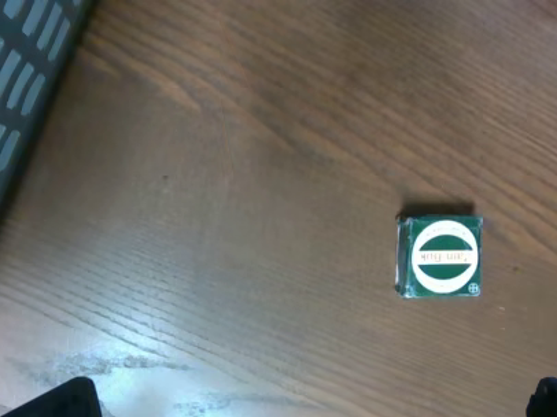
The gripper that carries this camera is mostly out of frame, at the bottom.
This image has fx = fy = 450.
[request] tcp to the small green box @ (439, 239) along the approach axis, how far
[reply] Approximately 24.0 cm.
[request] The small green box sits on which side of the fingers, left or right?
[reply] I'm going with right.
